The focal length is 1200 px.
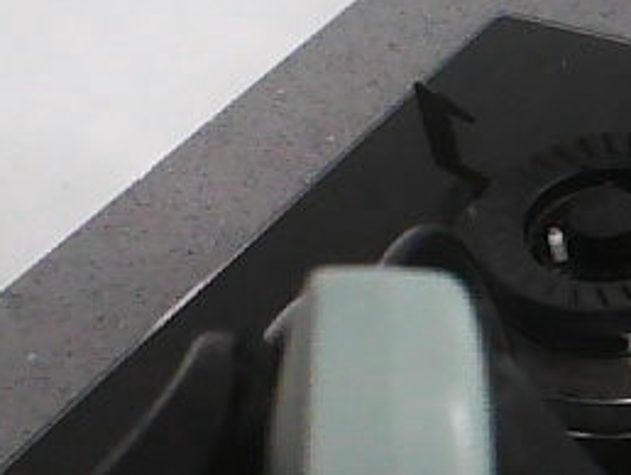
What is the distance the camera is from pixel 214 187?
2.114 ft

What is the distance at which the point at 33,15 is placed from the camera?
577 millimetres

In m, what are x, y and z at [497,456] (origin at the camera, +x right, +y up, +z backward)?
(0.014, -0.016, -0.090)

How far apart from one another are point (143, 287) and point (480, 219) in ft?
0.596

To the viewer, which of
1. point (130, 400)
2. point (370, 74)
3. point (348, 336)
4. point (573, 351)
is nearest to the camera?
point (348, 336)

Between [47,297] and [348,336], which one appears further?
[47,297]

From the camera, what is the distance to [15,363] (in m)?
0.584

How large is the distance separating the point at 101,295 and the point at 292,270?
0.331 feet

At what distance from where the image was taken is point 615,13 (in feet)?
2.180

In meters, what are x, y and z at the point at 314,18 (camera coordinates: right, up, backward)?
(-0.001, 0.134, -0.726)

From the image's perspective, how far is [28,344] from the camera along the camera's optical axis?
0.592 metres

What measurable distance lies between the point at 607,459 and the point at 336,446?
379 millimetres

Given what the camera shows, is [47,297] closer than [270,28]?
Yes

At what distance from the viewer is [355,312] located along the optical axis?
9.6 cm

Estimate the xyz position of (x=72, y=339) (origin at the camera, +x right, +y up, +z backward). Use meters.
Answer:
(-0.116, -0.048, -0.587)

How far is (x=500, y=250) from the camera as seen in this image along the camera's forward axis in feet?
1.618

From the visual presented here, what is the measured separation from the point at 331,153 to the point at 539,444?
549 mm

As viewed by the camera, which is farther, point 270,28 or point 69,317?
point 270,28

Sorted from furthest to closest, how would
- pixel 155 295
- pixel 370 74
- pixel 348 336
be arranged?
pixel 370 74 → pixel 155 295 → pixel 348 336

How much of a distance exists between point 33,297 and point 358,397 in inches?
21.58

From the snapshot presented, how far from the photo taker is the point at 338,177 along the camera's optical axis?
0.619 metres

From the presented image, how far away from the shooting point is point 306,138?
0.655m

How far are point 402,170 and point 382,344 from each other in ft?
1.702
